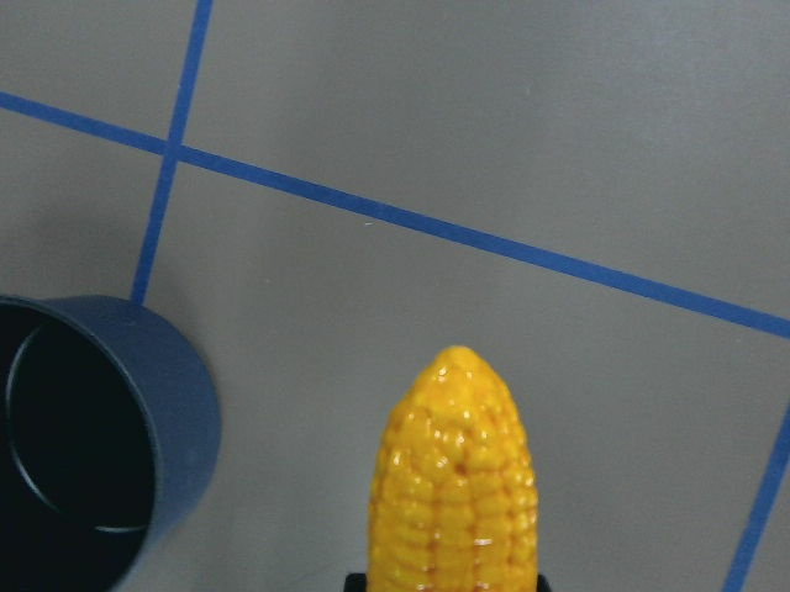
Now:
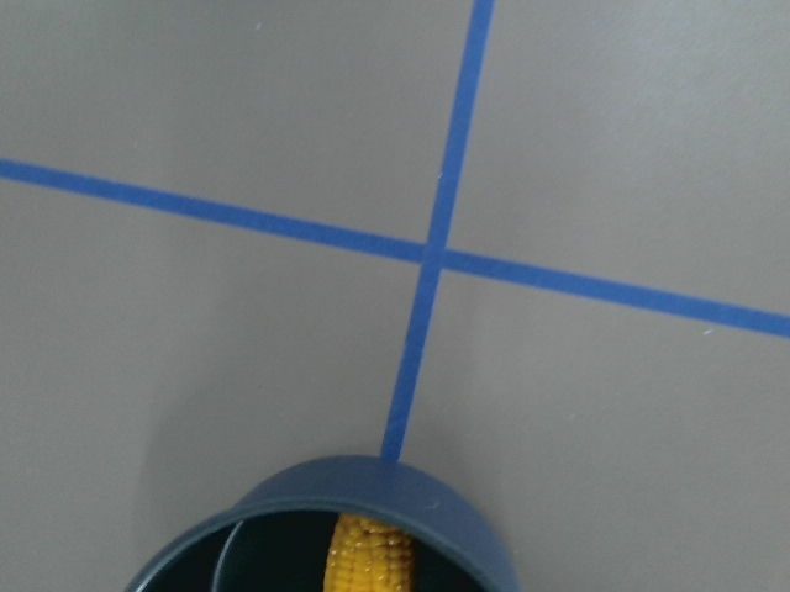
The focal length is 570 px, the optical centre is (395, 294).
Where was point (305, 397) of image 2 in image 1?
[78, 253]
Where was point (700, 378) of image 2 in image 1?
[358, 257]
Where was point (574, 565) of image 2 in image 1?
[261, 390]
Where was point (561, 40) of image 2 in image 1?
out of view
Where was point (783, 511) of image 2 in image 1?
[410, 361]
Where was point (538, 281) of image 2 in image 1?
[247, 175]
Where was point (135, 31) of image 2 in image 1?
out of view
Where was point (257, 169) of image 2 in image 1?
[47, 74]
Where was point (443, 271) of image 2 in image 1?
[179, 163]
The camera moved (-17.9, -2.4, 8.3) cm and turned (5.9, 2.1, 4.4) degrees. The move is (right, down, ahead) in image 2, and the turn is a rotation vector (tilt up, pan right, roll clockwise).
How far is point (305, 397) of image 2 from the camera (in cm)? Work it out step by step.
In image 1: (78, 253)
Lens distortion: small
Corrected for the turn = (78, 253) rotated by (-5.9, -2.1, -4.4) degrees = (50, 337)
Parallax in x = 50 - 305 = -255 px
Pixels from centre = 50 - 395 = -345 px
Depth = (focal length × move right - pixels from centre × move ahead) / parallax = (570 × (-17.9) - (-345) × 8.3) / (-255) = (-10203 - (-2863.5)) / (-255) = -7339.5 / (-255) = 28.8 cm
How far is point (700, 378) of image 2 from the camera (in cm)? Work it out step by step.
In image 1: (358, 257)
Lens distortion: small
Corrected for the turn = (358, 257) rotated by (-5.9, -2.1, -4.4) degrees = (337, 319)
Parallax in x = 337 - 700 = -363 px
Pixels from centre = 337 - 395 = -58 px
Depth = (focal length × move right - pixels from centre × move ahead) / parallax = (570 × (-17.9) - (-58) × 8.3) / (-363) = (-10203 - (-481.4)) / (-363) = -9721.6 / (-363) = 26.8 cm
